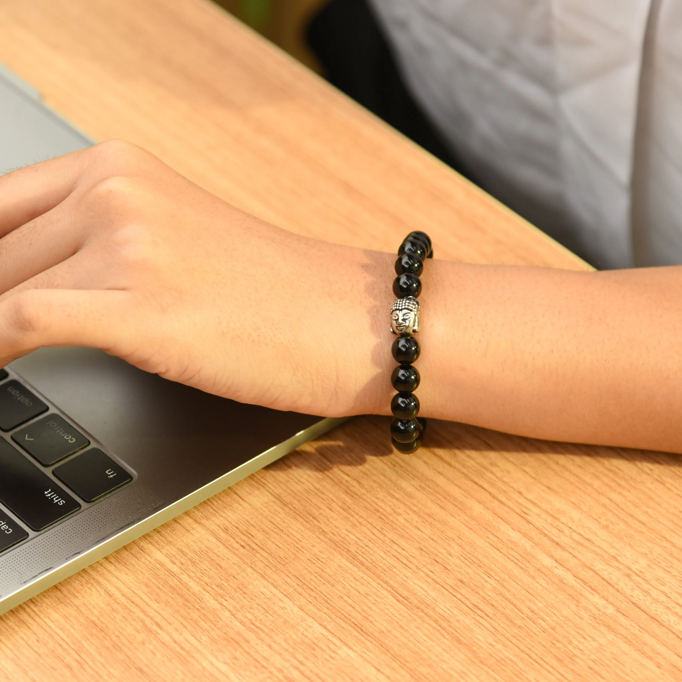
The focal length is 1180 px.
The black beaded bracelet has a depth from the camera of thirty-four centimetres.
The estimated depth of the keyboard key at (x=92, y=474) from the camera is thirty-two centimetres.
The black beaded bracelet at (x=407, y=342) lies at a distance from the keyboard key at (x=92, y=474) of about ten centimetres.
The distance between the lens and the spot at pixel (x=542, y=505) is thirty-four centimetres.
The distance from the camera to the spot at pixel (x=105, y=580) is thirty-two centimetres.
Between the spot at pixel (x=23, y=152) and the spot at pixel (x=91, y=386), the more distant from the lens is the spot at pixel (x=23, y=152).
